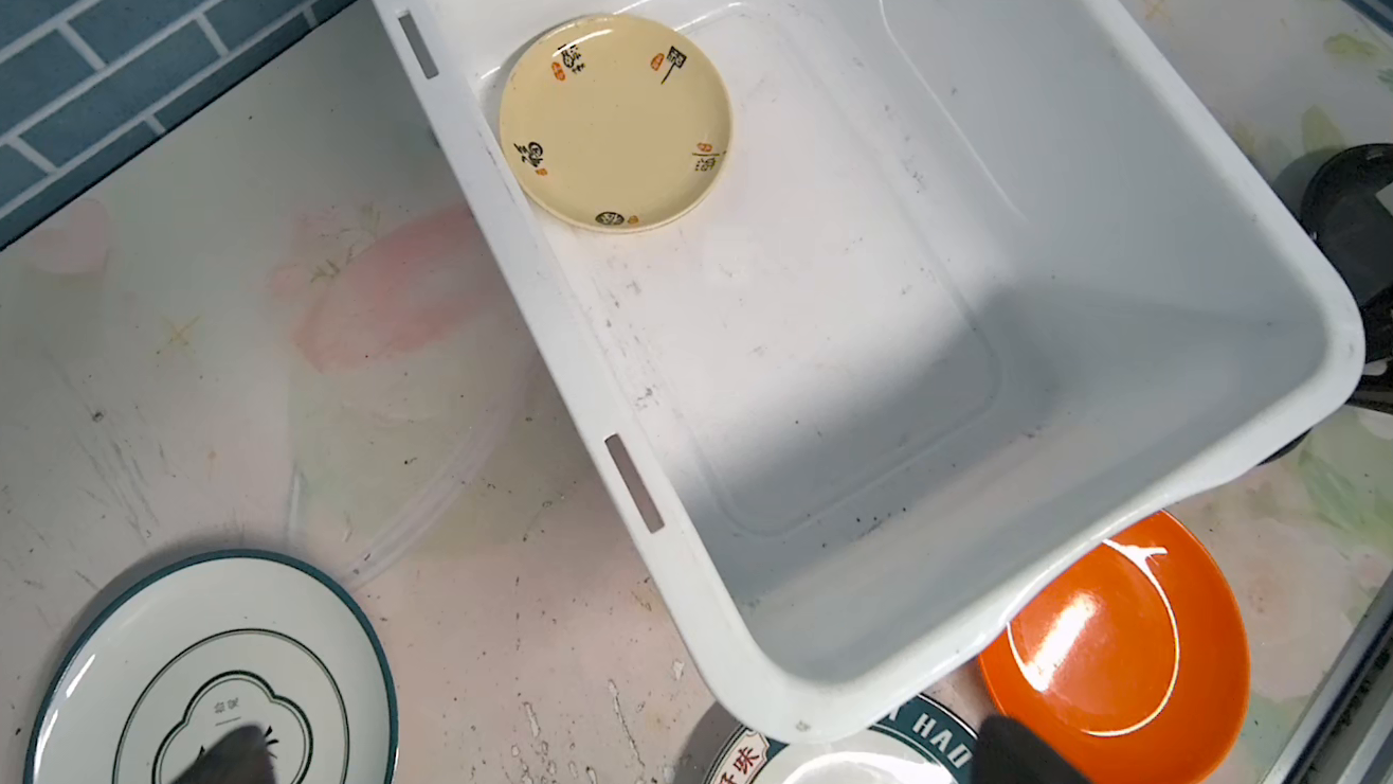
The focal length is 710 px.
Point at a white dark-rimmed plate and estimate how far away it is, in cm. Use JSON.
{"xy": [233, 641], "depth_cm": 38.0}
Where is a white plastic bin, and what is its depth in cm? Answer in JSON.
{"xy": [988, 319], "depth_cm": 44.6}
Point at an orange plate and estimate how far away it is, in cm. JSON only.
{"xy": [1122, 663], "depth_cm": 39.6}
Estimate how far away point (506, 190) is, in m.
0.302
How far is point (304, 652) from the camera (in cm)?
38.0
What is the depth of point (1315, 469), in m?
0.436
